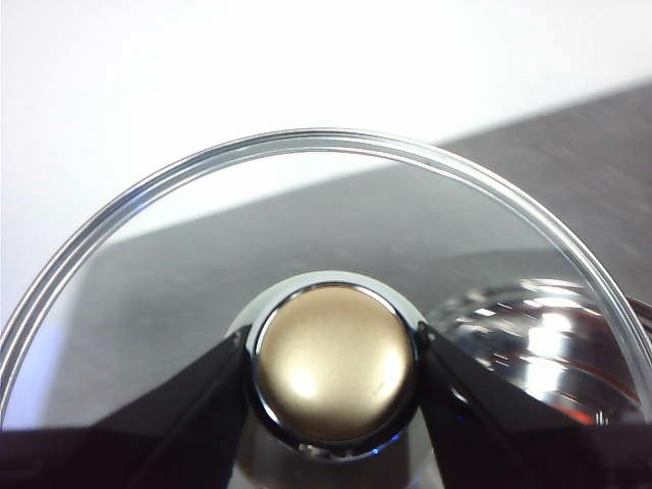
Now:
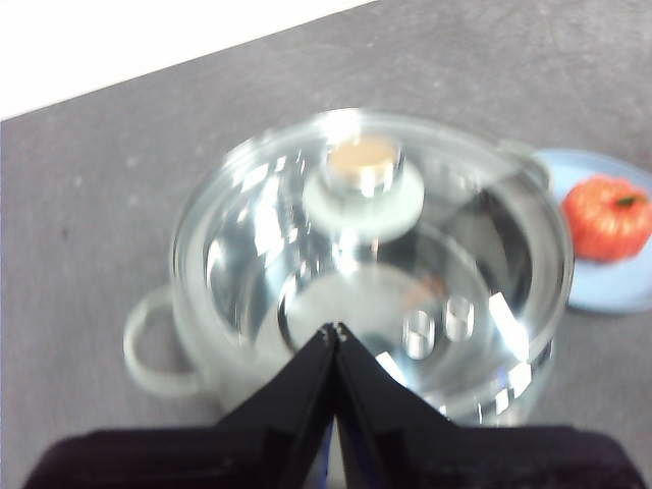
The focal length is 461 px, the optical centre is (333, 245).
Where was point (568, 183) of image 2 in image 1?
out of view
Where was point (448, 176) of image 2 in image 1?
out of view
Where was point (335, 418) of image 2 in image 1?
on the gripper
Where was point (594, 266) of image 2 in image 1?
out of view
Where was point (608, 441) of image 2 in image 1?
on the gripper
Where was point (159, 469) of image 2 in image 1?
on the gripper
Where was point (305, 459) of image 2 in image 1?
on the gripper
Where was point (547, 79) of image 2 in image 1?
out of view
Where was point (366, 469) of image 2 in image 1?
on the gripper
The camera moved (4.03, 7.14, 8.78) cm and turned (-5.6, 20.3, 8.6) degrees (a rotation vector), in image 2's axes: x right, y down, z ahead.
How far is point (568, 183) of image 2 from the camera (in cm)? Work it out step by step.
Same point in image 1: out of view, so can't triangulate
Depth by eye: about 49.8 cm
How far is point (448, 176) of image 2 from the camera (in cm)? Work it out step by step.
Same point in image 1: out of view, so can't triangulate
Depth by eye: about 35.5 cm
